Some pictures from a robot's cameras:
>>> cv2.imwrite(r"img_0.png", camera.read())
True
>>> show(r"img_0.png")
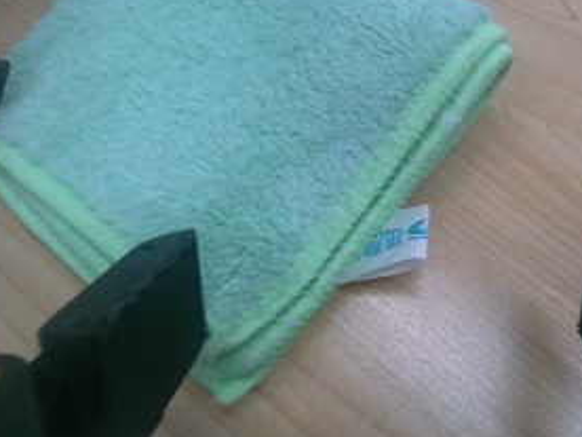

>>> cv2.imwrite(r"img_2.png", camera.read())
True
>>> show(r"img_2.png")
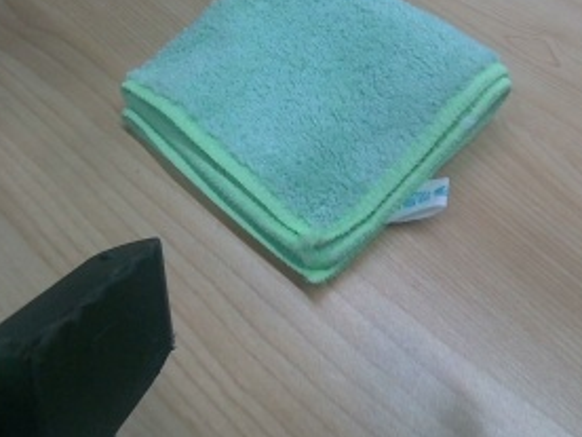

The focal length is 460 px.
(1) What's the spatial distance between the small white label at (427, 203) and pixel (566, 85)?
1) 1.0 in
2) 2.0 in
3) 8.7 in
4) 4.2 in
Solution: 4)
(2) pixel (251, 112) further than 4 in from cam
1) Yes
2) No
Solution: 1)
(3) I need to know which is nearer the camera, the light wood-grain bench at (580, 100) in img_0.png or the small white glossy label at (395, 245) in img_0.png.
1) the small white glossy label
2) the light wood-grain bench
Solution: 1)
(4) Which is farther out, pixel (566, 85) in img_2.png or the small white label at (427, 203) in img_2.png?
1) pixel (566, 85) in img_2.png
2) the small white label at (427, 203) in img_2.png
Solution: 1)
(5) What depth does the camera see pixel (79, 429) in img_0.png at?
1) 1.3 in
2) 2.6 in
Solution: 2)
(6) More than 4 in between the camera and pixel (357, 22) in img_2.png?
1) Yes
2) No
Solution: 1)
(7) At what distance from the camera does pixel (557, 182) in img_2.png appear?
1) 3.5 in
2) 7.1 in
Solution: 2)
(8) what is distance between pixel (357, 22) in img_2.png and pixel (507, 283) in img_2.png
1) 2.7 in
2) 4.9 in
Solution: 2)
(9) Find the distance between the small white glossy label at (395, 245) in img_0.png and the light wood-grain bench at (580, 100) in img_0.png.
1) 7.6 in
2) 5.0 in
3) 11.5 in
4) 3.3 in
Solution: 4)
